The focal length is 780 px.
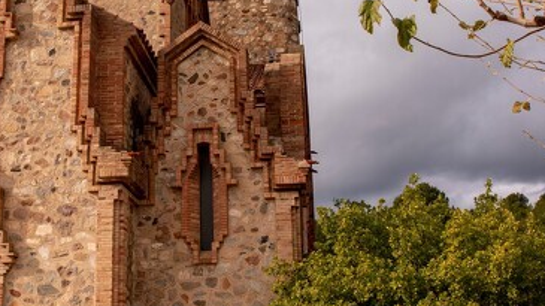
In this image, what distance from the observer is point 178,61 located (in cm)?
1605

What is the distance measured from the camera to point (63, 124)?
1457 centimetres

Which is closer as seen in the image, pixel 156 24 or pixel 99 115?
pixel 99 115

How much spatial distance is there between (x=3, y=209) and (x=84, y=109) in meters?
2.39

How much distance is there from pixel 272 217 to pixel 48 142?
448cm

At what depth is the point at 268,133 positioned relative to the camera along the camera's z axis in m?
15.6

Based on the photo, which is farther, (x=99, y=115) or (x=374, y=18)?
(x=99, y=115)

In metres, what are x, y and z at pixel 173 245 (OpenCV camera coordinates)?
(-1.90, 1.78, 14.81)

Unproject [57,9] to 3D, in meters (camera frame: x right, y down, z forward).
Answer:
(-4.27, -2.84, 15.34)

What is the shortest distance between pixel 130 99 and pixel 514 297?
8.05m

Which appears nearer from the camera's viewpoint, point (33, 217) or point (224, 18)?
point (33, 217)

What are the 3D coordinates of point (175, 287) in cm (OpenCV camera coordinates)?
(-184, 254, 1452)

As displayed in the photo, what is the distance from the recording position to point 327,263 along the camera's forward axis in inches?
534

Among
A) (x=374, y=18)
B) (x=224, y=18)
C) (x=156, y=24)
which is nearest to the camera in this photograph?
(x=374, y=18)

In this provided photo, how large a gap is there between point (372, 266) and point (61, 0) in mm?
7923

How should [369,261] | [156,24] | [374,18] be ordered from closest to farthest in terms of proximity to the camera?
[374,18] → [369,261] → [156,24]

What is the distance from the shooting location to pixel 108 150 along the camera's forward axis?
14034mm

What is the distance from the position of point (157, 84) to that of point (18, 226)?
4124 mm

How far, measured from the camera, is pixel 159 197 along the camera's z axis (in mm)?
15163

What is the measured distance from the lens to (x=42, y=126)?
1461 centimetres

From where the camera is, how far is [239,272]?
1449cm

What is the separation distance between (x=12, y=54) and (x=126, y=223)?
418 cm

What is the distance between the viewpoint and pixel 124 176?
543 inches
